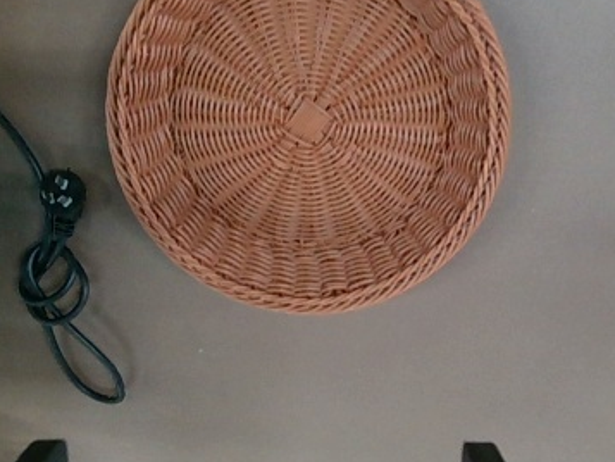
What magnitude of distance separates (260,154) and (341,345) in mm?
192

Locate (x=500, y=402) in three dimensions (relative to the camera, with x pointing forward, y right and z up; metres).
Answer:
(0.617, 0.180, -0.160)

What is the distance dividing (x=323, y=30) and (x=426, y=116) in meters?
0.102

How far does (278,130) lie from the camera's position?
0.524 metres

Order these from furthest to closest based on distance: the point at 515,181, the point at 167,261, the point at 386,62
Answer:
the point at 167,261
the point at 515,181
the point at 386,62

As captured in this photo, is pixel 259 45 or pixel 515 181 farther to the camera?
pixel 515 181

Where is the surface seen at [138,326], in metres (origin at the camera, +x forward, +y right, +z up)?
(0.607, -0.153, -0.087)

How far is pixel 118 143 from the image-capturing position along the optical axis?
498 millimetres

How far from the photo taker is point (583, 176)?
540mm

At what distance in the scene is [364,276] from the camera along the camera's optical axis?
0.534 meters

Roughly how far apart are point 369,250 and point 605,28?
24.7cm

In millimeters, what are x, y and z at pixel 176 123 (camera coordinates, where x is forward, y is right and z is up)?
(530, -103, 85)

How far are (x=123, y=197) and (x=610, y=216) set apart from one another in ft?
1.337

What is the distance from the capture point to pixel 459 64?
48.3 centimetres

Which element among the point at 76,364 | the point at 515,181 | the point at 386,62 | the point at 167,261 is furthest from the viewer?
the point at 76,364

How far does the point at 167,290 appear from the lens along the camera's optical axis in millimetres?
593

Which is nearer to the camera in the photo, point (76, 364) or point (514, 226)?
point (514, 226)

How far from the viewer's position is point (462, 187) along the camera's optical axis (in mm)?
504

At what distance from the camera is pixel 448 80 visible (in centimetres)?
50.1

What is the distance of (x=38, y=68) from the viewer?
531 millimetres

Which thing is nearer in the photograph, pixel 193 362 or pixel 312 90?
pixel 312 90

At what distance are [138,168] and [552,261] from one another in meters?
0.349

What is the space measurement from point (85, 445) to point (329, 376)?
254mm
